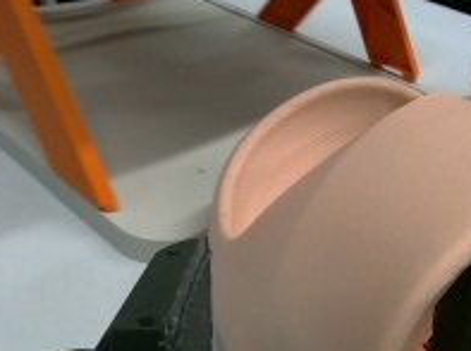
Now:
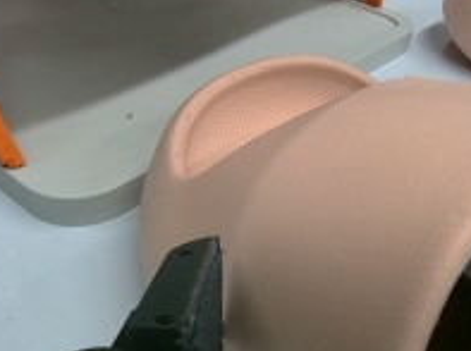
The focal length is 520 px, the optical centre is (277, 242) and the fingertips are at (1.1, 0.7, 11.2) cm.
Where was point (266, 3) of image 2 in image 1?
[313, 74]
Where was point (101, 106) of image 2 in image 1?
[177, 160]
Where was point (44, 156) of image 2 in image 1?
[131, 202]
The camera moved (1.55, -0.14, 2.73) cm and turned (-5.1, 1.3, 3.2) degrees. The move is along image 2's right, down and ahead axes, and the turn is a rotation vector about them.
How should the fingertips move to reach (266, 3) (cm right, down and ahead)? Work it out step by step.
Match in image 1: (313, 74)
Lens distortion: small
Corrected for the turn = (313, 74) rotated by (5.1, -1.3, -3.2) degrees = (291, 20)
Shift in x = 291 - 266 = 25 px
Pixels from centre = 291 - 277 = 14 px
Depth = (focal length * move right - pixels from centre * move ahead) / shift = (520 * 1.55 - 14 * 2.73) / 25 = (806 - 38.22) / 25 = 767.78 / 25 = 30.7 cm
Right of the camera = (x - centre x) * depth / focal length = (266 - 277) * 30.7 / 520 = -0.6 cm
Down from the camera = (y - centre y) * depth / focal length = (3 - 242) * 30.7 / 520 = -14.1 cm
Offset = (right, down, depth) - fingertips = (-0.6, -14.1, 30.7) - (1.1, 0.7, 11.2) = (-1.7, -14.8, 19.5) cm
Between the fingers? no
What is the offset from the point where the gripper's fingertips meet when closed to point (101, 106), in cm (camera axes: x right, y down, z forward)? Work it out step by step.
Match in image 1: (177, 160)
Lens distortion: small
Corrected for the turn = (177, 160) rotated by (5.1, -1.3, -3.2) degrees = (157, 117)
Shift in x = 157 - 101 = 56 px
Pixels from centre = 157 - 277 = -120 px
Depth = (focal length * move right - pixels from centre * move ahead) / shift = (520 * 1.55 - (-120) * 2.73) / 56 = (806 - (-327.6)) / 56 = 1133.6 / 56 = 20.2 cm
Right of the camera = (x - centre x) * depth / focal length = (101 - 277) * 20.2 / 520 = -6.8 cm
Down from the camera = (y - centre y) * depth / focal length = (106 - 242) * 20.2 / 520 = -5.3 cm
Offset = (right, down, depth) - fingertips = (-6.8, -5.3, 20.2) - (1.1, 0.7, 11.2) = (-7.9, -6.0, 9.0) cm
Between the fingers? no
